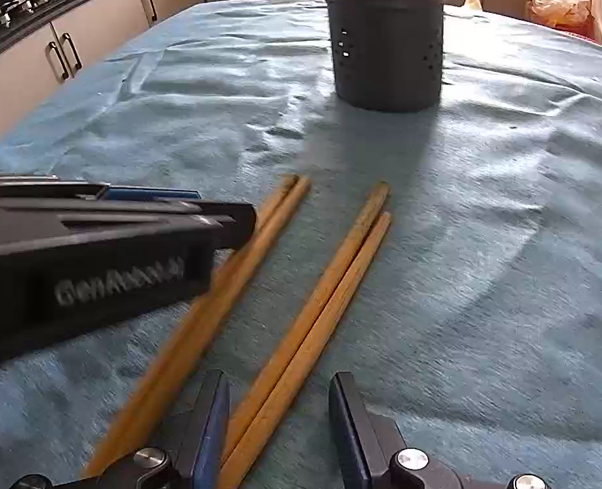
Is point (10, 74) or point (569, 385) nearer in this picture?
point (569, 385)

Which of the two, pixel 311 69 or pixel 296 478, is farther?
pixel 311 69

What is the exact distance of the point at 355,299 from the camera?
0.501 ft

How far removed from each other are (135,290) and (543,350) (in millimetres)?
140

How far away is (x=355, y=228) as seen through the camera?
0.17 m

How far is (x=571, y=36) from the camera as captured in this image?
37.1 cm

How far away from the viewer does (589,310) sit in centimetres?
13.5

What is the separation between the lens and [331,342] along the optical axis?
14.1cm

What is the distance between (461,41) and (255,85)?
0.21 meters

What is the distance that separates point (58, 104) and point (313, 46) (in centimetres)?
26.3

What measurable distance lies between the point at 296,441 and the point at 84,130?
29.1cm

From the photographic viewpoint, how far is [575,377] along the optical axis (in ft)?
0.39

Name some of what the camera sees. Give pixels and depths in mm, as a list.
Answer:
- dark perforated holder (386, 32): 204 mm

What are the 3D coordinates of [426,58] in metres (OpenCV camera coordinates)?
(0.078, -0.115, 0.217)

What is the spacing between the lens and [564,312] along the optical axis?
0.14 meters

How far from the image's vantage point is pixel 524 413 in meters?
0.11

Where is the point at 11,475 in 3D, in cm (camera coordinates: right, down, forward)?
(-11.4, 8.9, 10.6)

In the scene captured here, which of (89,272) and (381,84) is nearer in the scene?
(89,272)
